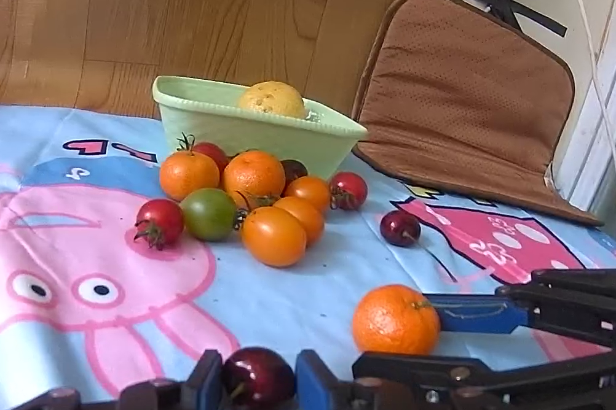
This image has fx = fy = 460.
Input: Moving the brown cushion at [464, 105] horizontally to reach the dark cherry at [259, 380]: right or left?
Output: left
Input: Based on the image, is the dark cherry more than 39 millimetres across? (Y/N)
Output: N
Input: left or right: which way does the brown cushion at [464, 105] go to reach the light green bowl at [198, 108]?
Output: left
Input: hey, in this photo is the brown cushion at [464, 105] on the left or right side of the green tomato at [208, 208]?
Output: right
